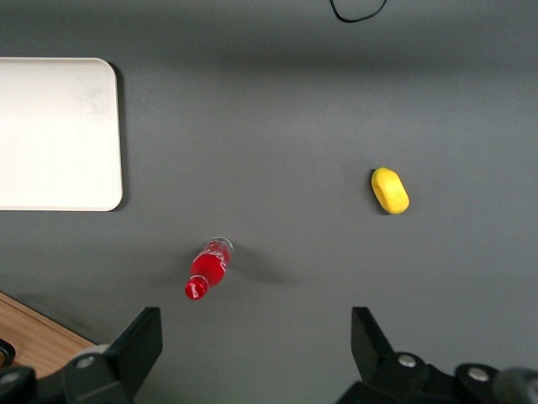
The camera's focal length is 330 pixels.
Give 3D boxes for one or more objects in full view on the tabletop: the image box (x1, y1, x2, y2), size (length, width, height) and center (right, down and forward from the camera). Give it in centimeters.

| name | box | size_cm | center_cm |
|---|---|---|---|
| red soda bottle | [185, 237, 234, 300] | [4.9, 3.9, 19.3] | [-8.9, 9.3, 51.9] |
| yellow potato-shaped object | [372, 167, 409, 214] | [8.3, 4.4, 5.4] | [20.9, -2.0, 57.0] |

